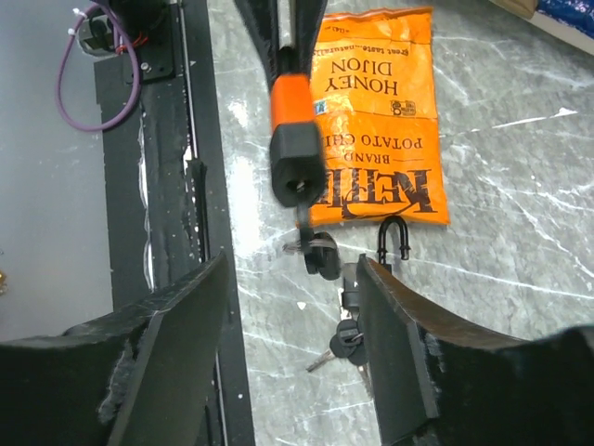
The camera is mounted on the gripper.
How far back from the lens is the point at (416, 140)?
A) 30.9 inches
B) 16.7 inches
B) 16.7 inches

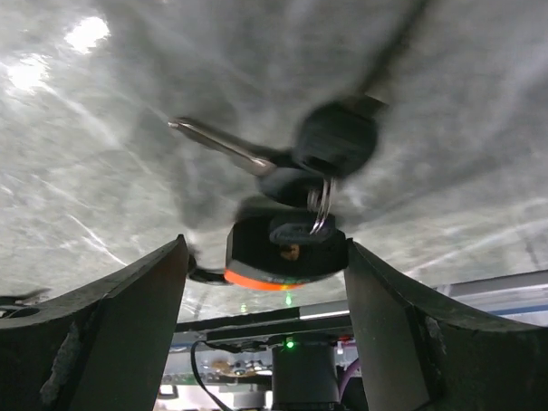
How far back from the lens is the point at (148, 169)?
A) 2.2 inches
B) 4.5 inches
B) 4.5 inches

